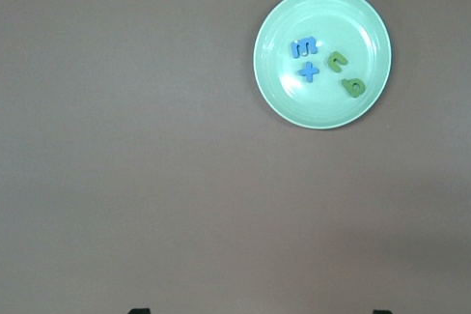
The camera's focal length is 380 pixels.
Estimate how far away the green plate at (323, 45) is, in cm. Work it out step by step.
Actual size ≈ 19.9 cm
Edges: (261, 27), (383, 88)
Size in pixels = √((383 - 261)² + (88 - 27)²) = 136 px
Depth = focal length · actual size / size in pixels = 380 · 19.9 / 136 = 55.6 cm
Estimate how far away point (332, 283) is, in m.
0.619
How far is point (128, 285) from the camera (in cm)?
65.3
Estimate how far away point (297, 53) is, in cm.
56.1
